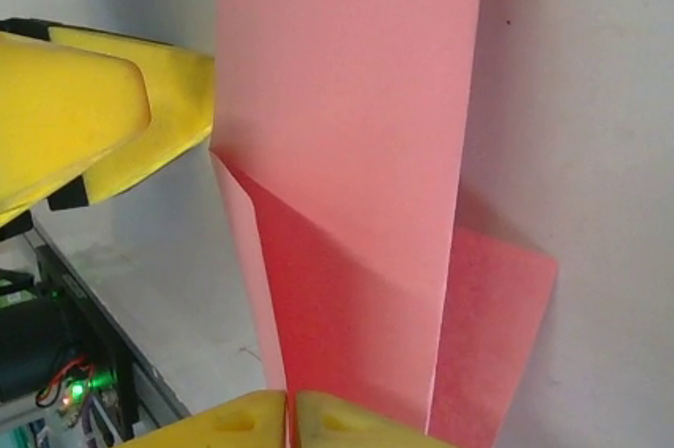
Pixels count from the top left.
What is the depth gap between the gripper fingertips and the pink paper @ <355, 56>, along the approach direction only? 59 mm
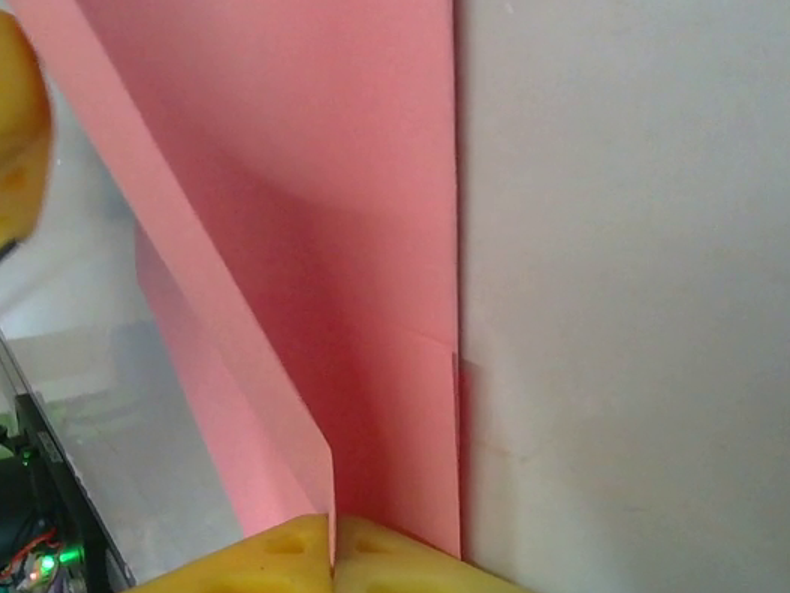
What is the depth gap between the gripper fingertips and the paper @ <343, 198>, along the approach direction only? 17 mm
